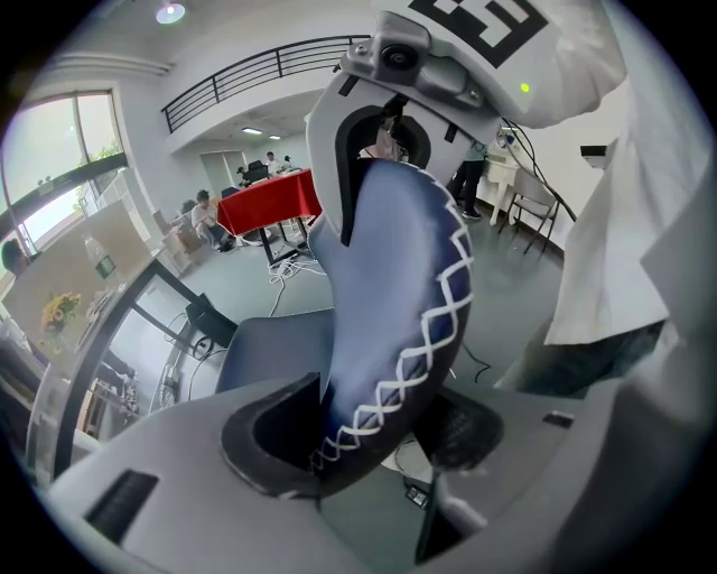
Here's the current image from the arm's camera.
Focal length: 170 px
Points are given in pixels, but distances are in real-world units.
If I drew a straight line from the spot at <235, 265> to the spot at <493, 301>, how long would it be? approx. 2608 millimetres
I'm trying to tell which is farther from the camera, the spot at <482, 297> or the spot at <205, 307>. the spot at <482, 297>
What's the depth to the spot at <324, 304>? approx. 1160 millimetres
